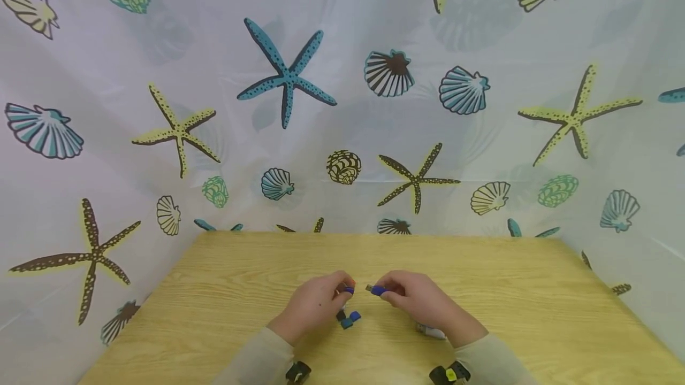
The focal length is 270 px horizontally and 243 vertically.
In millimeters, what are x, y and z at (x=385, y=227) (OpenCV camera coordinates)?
(122, 108, 734)

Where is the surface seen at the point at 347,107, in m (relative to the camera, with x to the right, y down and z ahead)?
(0.014, -0.191, 0.550)

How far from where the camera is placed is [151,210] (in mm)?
584

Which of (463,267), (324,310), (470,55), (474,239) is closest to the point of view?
(324,310)

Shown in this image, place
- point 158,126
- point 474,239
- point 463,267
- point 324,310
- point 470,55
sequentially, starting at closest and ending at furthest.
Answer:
point 324,310 → point 470,55 → point 158,126 → point 463,267 → point 474,239

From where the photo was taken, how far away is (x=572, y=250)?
0.68m

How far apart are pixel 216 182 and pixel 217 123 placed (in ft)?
0.57

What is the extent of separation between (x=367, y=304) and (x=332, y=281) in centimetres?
15.0

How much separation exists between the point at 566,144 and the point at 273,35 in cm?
63.9

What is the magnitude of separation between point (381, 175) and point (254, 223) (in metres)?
0.39

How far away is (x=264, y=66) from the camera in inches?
20.26

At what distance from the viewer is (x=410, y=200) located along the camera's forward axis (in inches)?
26.67

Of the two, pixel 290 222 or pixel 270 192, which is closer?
pixel 270 192

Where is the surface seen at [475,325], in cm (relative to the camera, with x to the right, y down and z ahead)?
(20.1, 22.1, 40.1)

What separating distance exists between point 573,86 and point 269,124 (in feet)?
1.97

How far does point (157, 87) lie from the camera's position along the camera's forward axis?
1.757ft

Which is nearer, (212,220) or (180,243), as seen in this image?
(180,243)

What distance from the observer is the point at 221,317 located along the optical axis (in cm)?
53.7

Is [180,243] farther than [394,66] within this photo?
Yes

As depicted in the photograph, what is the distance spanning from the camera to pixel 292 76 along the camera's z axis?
524mm

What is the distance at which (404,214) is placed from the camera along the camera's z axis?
2.318 ft

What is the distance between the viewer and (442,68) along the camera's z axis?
19.69 inches

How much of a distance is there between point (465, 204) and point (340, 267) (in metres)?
0.36
